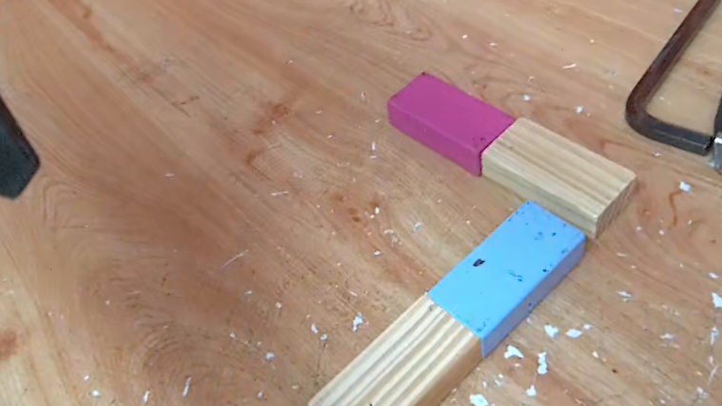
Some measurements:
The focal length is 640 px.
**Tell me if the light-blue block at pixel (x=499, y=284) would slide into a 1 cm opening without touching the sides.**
Nope.

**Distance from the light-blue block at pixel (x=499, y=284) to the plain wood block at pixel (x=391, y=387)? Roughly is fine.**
About 6 cm apart.

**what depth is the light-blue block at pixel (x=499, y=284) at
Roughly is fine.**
Estimated at 25 cm.

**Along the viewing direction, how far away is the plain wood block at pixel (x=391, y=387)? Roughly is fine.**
About 23 cm from the camera.

